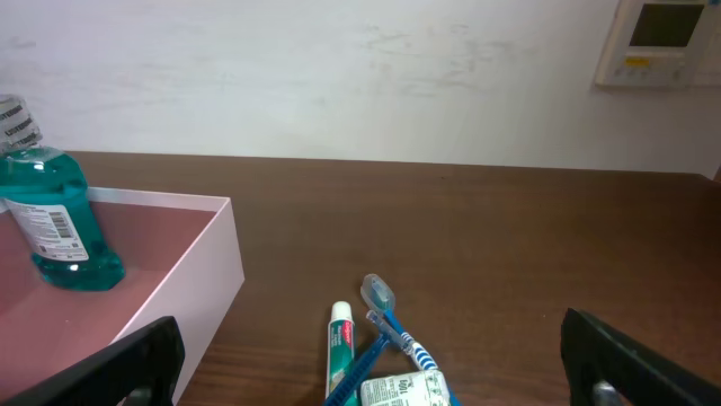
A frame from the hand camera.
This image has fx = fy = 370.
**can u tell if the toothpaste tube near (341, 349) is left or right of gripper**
left

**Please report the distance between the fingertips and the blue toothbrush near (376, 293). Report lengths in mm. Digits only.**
231

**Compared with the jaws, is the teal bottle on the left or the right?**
left

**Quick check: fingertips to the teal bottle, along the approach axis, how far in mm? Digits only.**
184

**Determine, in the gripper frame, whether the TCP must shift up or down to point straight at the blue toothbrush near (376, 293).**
down

